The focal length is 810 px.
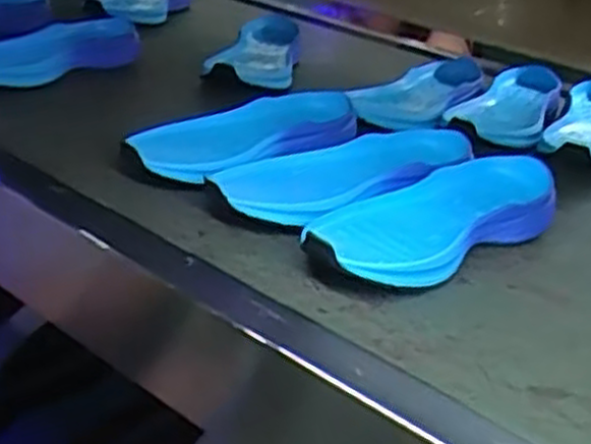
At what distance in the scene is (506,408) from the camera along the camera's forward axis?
455 millimetres

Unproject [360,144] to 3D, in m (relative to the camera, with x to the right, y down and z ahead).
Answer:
(0.059, -0.071, 0.738)

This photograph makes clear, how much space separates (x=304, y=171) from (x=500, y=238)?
0.567 feet

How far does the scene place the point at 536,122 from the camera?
914 mm

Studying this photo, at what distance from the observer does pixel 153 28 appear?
123.2 centimetres

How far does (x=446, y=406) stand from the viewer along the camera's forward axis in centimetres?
44.0

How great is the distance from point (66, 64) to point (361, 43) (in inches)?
18.31

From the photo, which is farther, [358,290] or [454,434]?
[358,290]

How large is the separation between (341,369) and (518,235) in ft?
0.81

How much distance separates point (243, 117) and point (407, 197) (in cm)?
19.5

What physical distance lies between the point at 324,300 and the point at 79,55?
55.3 centimetres

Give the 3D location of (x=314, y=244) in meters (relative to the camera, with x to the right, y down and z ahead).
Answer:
(0.013, 0.015, 0.543)

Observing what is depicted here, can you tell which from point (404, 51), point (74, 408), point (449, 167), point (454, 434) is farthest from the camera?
point (404, 51)

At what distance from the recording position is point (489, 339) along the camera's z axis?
1.709ft

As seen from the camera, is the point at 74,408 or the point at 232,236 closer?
the point at 232,236

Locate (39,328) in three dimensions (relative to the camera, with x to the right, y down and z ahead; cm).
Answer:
(-36.7, 15.2, 116.2)

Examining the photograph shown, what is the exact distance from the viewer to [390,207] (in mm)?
644

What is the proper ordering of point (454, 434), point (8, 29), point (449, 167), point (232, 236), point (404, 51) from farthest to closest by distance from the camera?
point (404, 51) → point (8, 29) → point (449, 167) → point (232, 236) → point (454, 434)

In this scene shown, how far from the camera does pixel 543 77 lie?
1.01 meters

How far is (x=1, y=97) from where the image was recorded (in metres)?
0.85

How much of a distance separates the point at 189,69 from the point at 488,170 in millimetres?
442

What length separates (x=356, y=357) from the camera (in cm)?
48.0

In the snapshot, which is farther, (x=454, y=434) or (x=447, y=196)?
(x=447, y=196)
